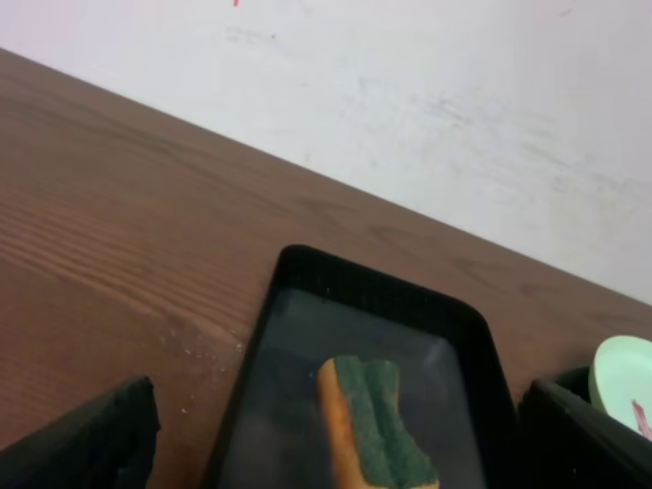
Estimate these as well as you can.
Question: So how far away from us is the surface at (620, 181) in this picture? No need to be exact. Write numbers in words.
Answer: Fifty-six centimetres.

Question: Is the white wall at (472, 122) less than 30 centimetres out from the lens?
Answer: No.

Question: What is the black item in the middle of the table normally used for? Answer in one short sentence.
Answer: It is a tray, normally used for holding or carrying things.

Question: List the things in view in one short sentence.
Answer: There is a brown wooden table, a black tray holding an orange and dark green item, a pale green round item at the right, a white wall and dark gripper fingers.

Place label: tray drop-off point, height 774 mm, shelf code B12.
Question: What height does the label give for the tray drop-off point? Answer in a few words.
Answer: 774 mm

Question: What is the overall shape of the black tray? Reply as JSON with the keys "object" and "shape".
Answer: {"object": "black tray", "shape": "rectangle with rounded corners"}

